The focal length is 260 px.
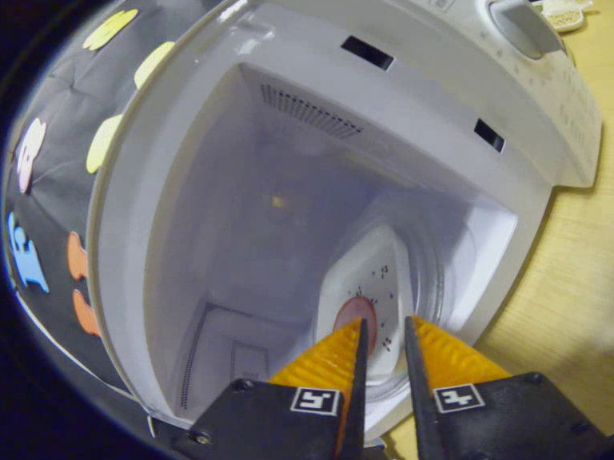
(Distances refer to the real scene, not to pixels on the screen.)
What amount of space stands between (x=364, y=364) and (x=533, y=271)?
0.151 metres

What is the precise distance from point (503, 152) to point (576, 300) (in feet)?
0.411

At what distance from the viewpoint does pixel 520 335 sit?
120 millimetres

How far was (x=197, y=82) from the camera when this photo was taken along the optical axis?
73mm

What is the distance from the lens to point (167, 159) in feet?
0.270

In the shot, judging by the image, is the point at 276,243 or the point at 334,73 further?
the point at 276,243

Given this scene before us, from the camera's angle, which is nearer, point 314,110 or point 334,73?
point 334,73

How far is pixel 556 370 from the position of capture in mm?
77

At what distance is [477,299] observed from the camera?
130 millimetres

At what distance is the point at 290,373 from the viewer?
8.4 cm

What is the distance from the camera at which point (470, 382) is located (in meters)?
0.061

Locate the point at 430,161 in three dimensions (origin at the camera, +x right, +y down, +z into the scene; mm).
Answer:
(53, -35, 100)

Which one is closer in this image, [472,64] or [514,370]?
[472,64]

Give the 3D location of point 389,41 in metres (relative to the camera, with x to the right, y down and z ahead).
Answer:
(0.025, -0.080, 0.067)

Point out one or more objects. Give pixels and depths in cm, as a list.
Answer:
- white microwave oven (372, 46): 7.2 cm

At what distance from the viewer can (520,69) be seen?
2.08 inches

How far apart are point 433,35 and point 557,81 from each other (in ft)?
0.232

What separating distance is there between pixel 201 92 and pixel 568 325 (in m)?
0.241
